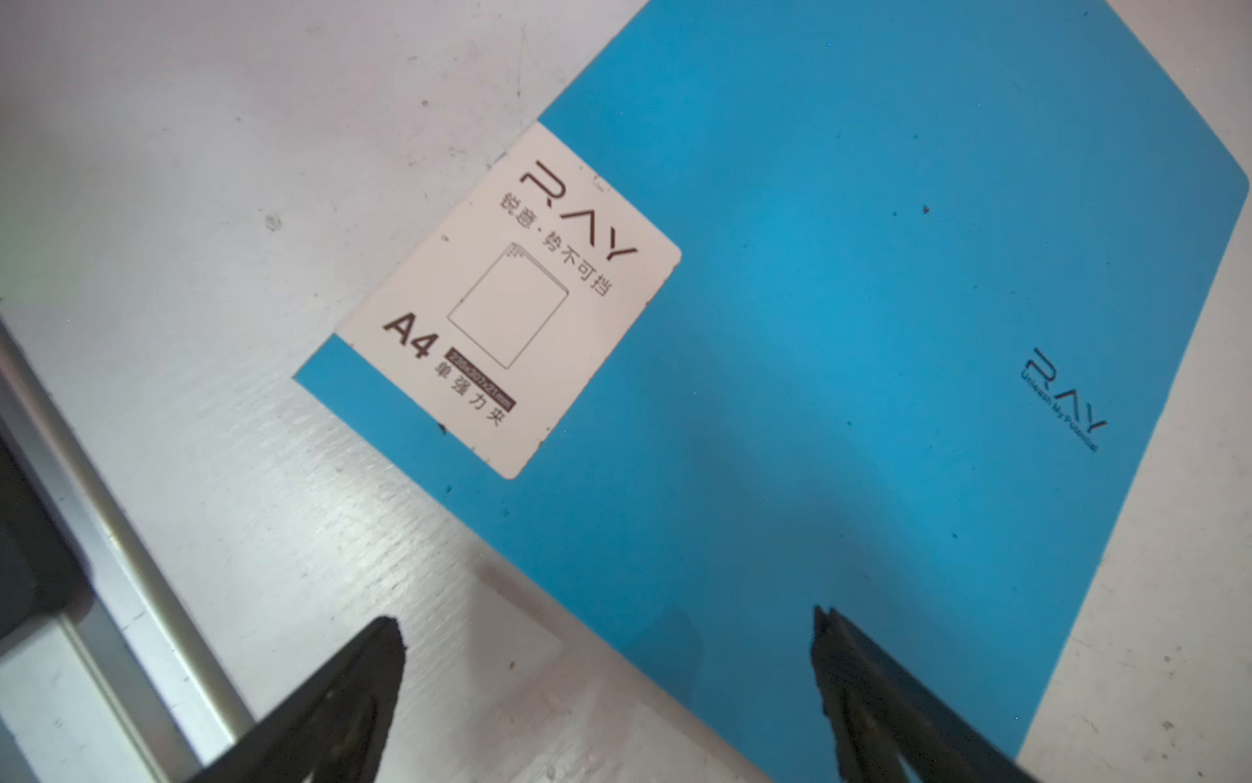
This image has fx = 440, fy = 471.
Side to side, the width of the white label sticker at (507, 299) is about 7.8 cm.
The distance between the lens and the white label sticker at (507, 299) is 12.0 cm.
